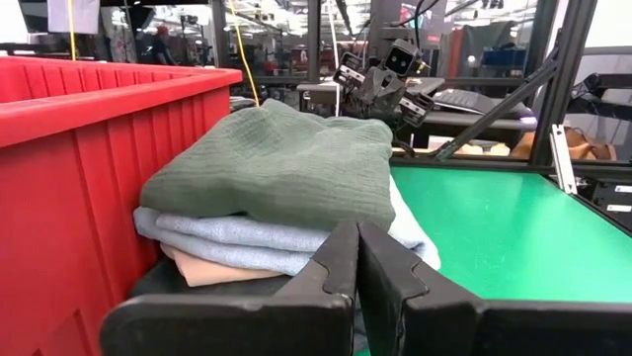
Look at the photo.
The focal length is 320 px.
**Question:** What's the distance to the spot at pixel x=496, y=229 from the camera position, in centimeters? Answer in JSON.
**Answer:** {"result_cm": 47.3}

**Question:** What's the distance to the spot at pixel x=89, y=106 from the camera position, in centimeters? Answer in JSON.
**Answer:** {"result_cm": 19.4}

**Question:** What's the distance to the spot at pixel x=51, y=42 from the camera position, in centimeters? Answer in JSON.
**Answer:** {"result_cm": 212.4}

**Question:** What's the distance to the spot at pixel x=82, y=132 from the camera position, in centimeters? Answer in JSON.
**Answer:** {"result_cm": 20.3}

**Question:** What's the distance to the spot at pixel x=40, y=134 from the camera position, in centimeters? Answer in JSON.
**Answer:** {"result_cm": 16.3}

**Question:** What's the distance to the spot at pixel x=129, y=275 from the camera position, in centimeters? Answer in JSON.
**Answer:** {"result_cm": 27.7}

